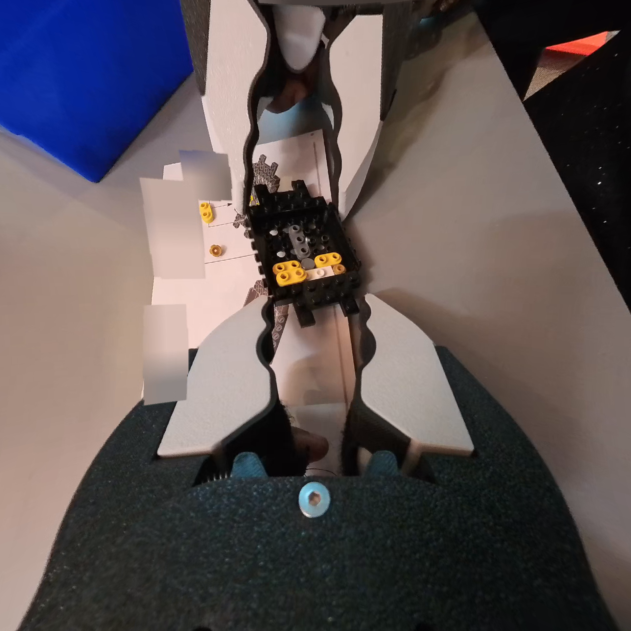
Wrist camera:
[request] Let me know the depth of the black brick chassis located at x=309, y=292. Use centimetres.
[reply] 14.1
[request] What's the range from the camera to the instruction sheet located at x=225, y=297? Use centimetres.
[reply] 17.0
[request] What's the depth of the gold round stud located at x=338, y=269 in this frame? Use centimetres.
[reply] 15.0
[request] What's the length of the vector from the instruction sheet located at x=225, y=297 to the gold round stud located at x=338, y=269? Use centimetres.
[reply] 7.5
[request] distance camera the grey plate located at x=299, y=240
Use centimetres.
[reply] 15.8
[request] Tell me whether the point at x=117, y=351 is closer to the camera than the point at x=408, y=442. (yes/no)
[reply] No
